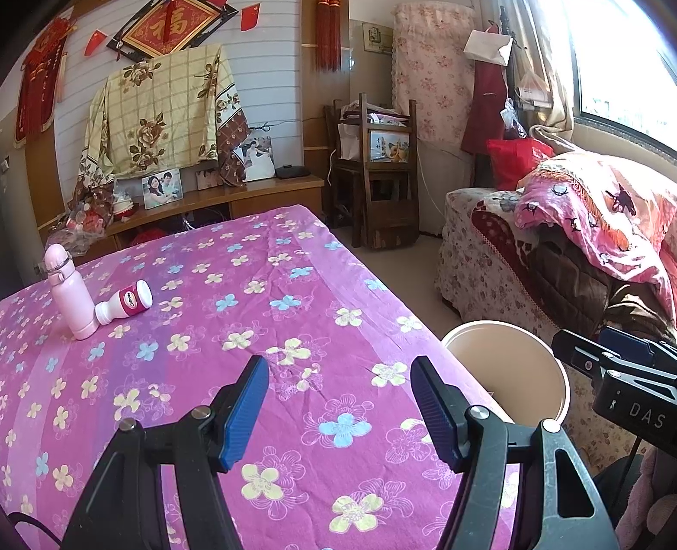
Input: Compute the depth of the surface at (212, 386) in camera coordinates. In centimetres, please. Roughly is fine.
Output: The camera is 25 centimetres from the surface at (212, 386).
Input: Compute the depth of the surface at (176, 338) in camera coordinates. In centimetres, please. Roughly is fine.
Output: The camera is 31 centimetres from the surface at (176, 338).
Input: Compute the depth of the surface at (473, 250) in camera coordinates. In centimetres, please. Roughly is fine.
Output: The camera is 83 centimetres from the surface at (473, 250).
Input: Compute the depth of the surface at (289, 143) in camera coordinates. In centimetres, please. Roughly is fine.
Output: The camera is 159 centimetres from the surface at (289, 143).
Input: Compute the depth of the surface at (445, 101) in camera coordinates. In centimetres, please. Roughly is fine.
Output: The camera is 130 centimetres from the surface at (445, 101).
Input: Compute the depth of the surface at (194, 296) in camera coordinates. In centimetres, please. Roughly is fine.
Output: The camera is 40 centimetres from the surface at (194, 296).
